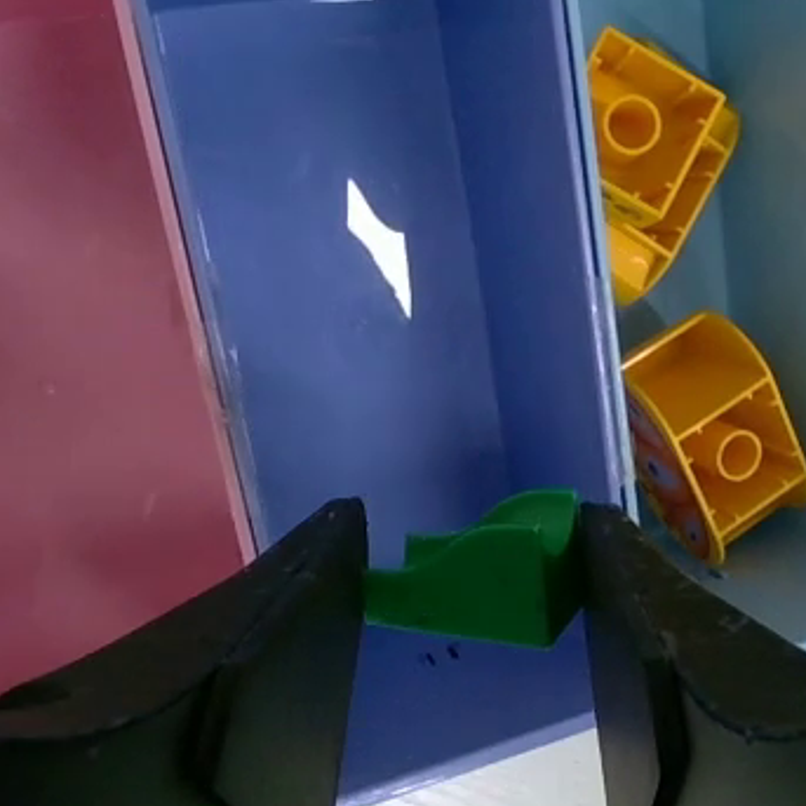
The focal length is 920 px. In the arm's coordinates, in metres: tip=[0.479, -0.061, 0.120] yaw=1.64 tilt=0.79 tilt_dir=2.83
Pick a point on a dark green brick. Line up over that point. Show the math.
Dark green brick: at (480, 574)
Spot straight below the gripper: (468, 522)
Gap right in the picture: about -0.003 m
Gap up in the picture: about -0.005 m
Picture right, in the arm's axes = (cos(yaw), sin(yaw)) = (cos(1.64), sin(1.64)) = (-0.069, 0.998)
Picture up, in the arm's axes = (-sin(yaw), cos(yaw)) = (-0.998, -0.069)
Move = gap right * picture right + gap up * picture up = -0.003 * (-0.069, 0.998) + (-0.005) * (-0.998, -0.069) = (0.005, -0.003) m
Target = tip + move = (0.479, -0.061) + (0.005, -0.003) = (0.484, -0.064) m
Length of the move = sqrt(0.005^2 + (-0.003)^2) = 0.006 m
Lined up to begin with (within 0.02 m)? 0.006 < 0.02, so yes
